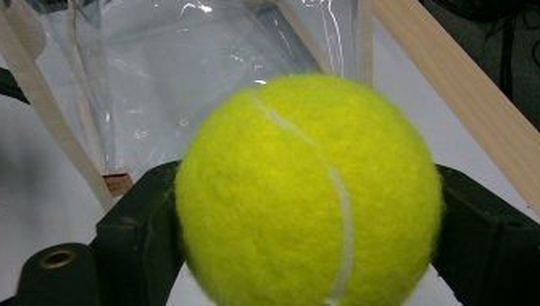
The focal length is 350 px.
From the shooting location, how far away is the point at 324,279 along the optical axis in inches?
2.61

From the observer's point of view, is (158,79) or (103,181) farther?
(158,79)

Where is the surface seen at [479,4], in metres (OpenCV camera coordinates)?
(0.860, -0.611, 1.441)

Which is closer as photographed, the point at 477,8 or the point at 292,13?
the point at 292,13

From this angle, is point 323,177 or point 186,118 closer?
point 323,177

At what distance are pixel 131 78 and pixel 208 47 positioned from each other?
0.090 meters

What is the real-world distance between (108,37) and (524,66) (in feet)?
4.948

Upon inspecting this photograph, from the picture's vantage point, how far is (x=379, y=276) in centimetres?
6.8

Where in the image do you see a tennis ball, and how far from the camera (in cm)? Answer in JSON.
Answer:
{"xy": [310, 205], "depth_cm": 6.6}

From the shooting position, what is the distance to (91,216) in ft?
0.952

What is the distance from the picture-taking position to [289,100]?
7.9cm

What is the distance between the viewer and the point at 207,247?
0.075m

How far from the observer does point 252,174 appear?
0.070 meters

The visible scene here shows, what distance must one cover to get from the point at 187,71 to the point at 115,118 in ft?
0.292

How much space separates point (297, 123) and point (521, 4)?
5.840 ft

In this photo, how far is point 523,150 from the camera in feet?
1.246

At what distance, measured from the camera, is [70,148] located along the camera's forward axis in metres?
0.206

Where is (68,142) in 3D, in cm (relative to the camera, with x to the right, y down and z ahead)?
(-11.6, -0.6, 20.3)
